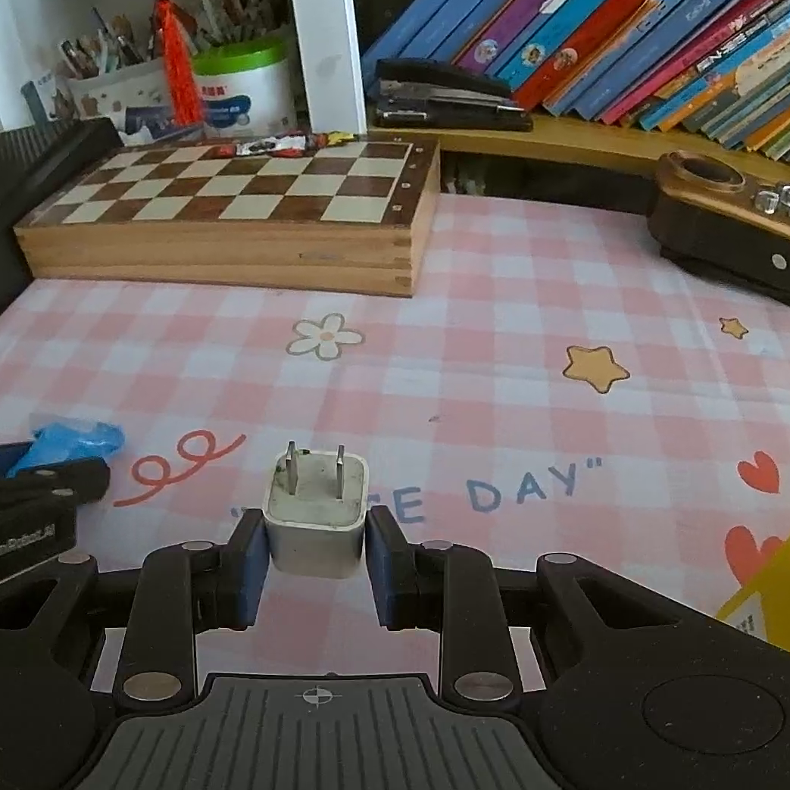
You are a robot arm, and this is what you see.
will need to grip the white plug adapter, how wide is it Around 1 in, I'd say.
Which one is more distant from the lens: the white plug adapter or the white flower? The white flower lies farther out.
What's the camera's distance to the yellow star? I'd say 10 in.
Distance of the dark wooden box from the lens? The camera is 11 in from the dark wooden box.
